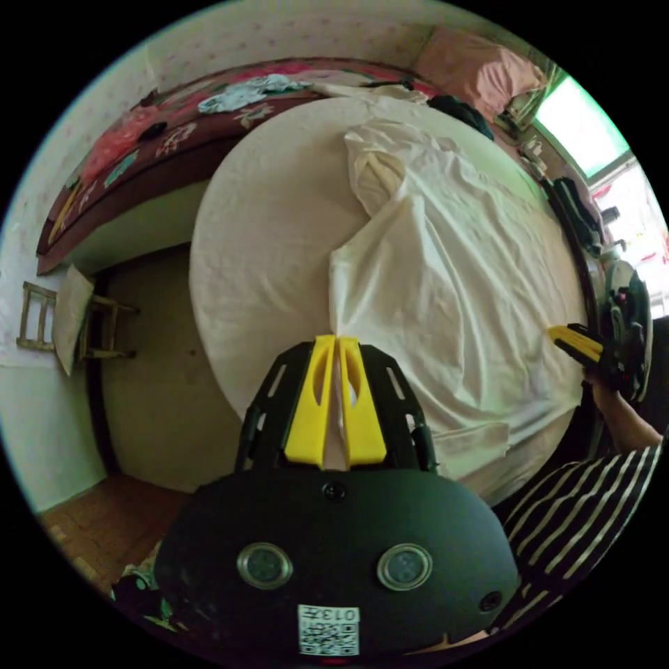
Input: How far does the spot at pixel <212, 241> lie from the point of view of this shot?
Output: 8.1 in
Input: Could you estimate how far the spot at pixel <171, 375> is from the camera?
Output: 36.9 in
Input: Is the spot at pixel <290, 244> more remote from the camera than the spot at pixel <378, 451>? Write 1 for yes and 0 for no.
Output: 1
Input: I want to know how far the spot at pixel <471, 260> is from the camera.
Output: 9.8 in
